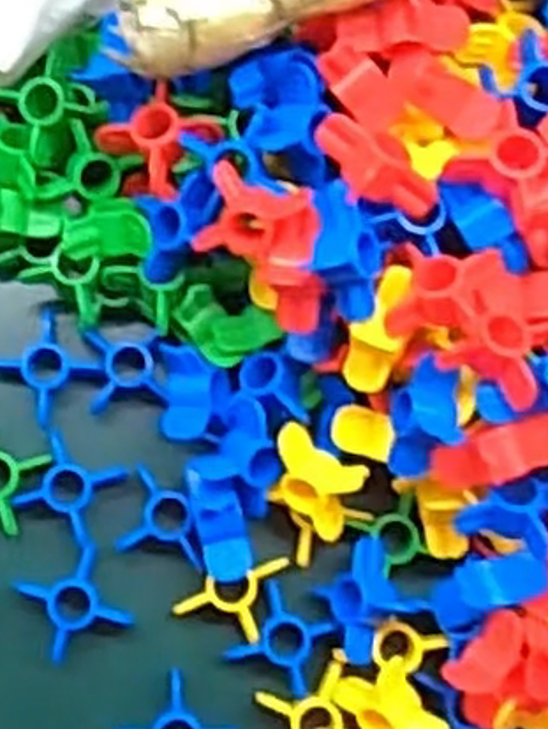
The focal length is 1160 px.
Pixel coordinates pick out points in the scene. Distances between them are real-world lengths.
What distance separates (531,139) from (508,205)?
0.027 m

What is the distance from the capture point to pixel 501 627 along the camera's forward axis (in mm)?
527

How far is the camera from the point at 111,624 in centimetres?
55.2

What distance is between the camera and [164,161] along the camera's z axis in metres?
0.514

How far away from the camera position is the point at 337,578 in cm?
54.2

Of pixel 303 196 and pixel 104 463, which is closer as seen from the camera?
pixel 303 196

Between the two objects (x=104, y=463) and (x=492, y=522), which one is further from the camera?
(x=104, y=463)

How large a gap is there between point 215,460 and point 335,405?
0.062 m

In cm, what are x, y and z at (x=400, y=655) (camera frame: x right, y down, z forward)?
(5.7, 13.2, 54.1)

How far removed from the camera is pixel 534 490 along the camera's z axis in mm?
508

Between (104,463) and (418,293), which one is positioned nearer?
(418,293)

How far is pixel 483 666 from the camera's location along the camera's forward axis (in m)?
0.525

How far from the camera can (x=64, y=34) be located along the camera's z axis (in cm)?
53.1

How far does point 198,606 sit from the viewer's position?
1.783 feet

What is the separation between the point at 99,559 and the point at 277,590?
0.283 feet

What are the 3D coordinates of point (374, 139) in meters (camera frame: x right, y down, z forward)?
(0.041, -0.092, 0.475)

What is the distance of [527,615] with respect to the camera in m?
0.535

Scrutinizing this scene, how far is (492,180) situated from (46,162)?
0.691 feet

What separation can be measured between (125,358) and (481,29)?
8.92 inches

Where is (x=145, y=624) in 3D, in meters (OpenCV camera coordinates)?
(-0.061, 0.123, 0.555)

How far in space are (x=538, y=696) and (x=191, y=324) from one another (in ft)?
0.732
